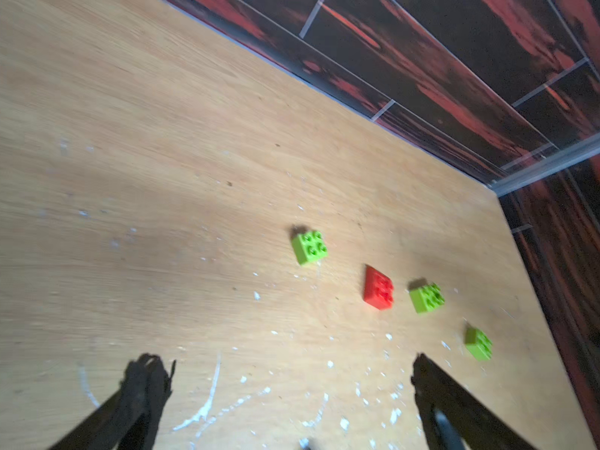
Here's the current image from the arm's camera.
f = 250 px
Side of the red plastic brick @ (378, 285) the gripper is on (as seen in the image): left
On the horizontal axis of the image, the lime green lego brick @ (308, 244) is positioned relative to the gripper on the right.
